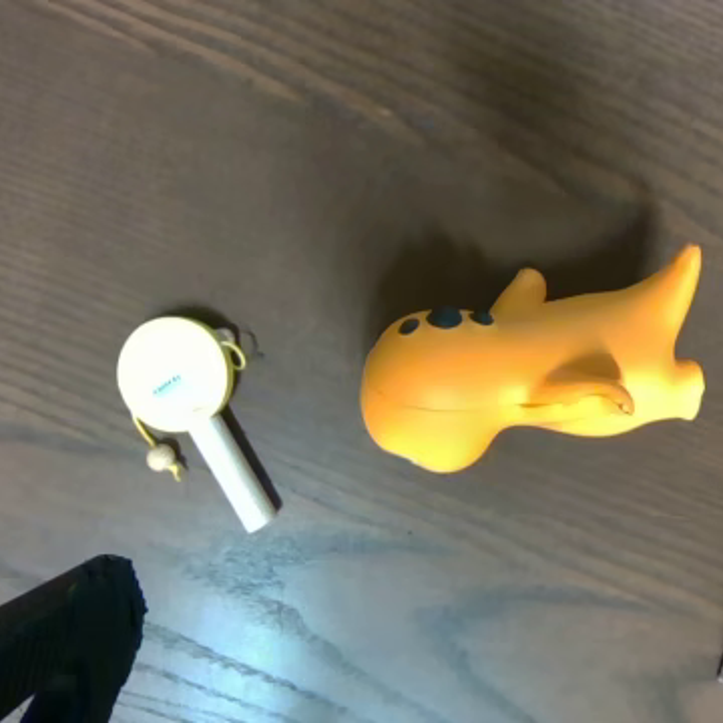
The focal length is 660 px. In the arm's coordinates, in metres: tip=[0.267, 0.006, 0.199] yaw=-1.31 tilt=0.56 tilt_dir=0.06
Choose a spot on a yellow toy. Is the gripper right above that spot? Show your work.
Yellow toy: pixel (561, 364)
Where the gripper would land: (378, 477)
Offset right in the picture ~ 0.066 m
Offset up in the picture ~ 0.047 m
Picture right, in the arm's axes = (cos(yaw), sin(yaw)) = (cos(-1.31), sin(-1.31)) = (0.258, -0.966)
Picture up, in the arm's axes = (-sin(yaw), cos(yaw)) = (0.966, 0.258)
Move = offset right * picture right + offset up * picture up = 0.066 * (0.258, -0.966) + 0.047 * (0.966, 0.258) = (0.062, -0.052) m
Target = tip + move = (0.267, 0.006) + (0.062, -0.052) = (0.329, -0.046) m
Distance to move = sqrt(0.062**2 + (-0.052)**2) = 0.081 m
Lined up (within 0.02 m)? 0.081 >= 0.02, so no
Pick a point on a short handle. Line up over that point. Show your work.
Short handle: pixel (213, 438)
Where the gripper would land: (378, 477)
Offset right in the picture ~ -0.073 m
Offset up in the picture ~ 0.016 m
Picture right, in the arm's axes = (cos(yaw), sin(yaw)) = (cos(-1.31), sin(-1.31)) = (0.258, -0.966)
Picture up, in the arm's axes = (-sin(yaw), cos(yaw)) = (0.966, 0.258)
Move = offset right * picture right + offset up * picture up = -0.073 * (0.258, -0.966) + 0.016 * (0.966, 0.258) = (-0.003, 0.075) m
Target = tip + move = (0.267, 0.006) + (-0.003, 0.075) = (0.264, 0.081) m
Distance to move = sqrt((-0.003)**2 + 0.075**2) = 0.075 m
Already lined up (within 0.02 m)? 0.075 >= 0.02, so no
